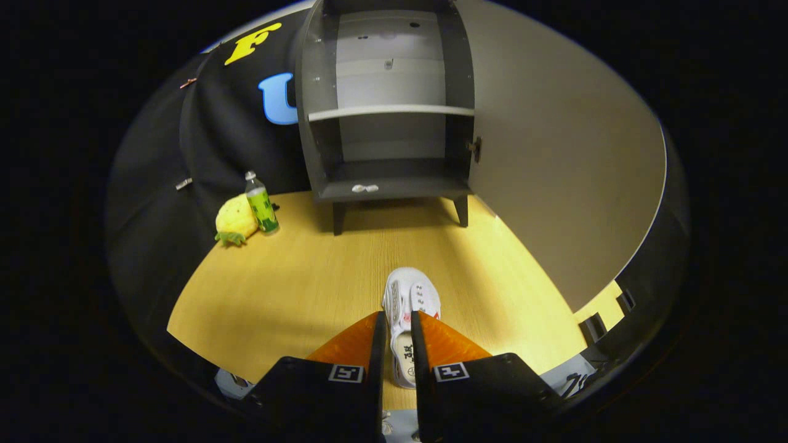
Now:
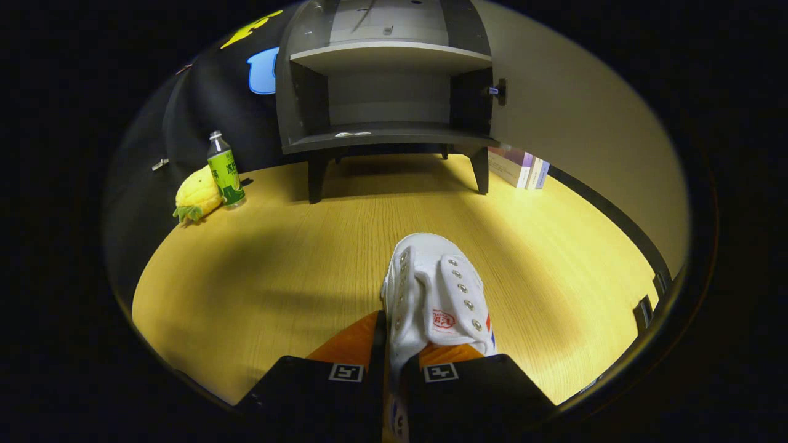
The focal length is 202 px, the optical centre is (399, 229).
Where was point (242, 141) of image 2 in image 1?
[266, 169]
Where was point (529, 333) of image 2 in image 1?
[472, 330]
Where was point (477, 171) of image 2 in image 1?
[459, 211]
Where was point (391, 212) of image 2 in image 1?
[393, 245]
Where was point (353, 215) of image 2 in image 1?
[367, 247]
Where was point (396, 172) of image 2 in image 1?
[399, 207]
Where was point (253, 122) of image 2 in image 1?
[274, 152]
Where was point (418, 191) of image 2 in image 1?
[414, 226]
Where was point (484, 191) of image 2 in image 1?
[465, 225]
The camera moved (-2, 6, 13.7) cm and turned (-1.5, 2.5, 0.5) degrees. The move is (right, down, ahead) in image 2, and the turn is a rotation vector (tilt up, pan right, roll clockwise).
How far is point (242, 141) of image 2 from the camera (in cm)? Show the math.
Same point in image 1: (266, 169)
Lens distortion: too large to triangulate
Depth ≈ 47.4 cm
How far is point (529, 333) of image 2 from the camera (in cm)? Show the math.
Same point in image 1: (472, 330)
Lens distortion: too large to triangulate
Depth ≈ 14.0 cm
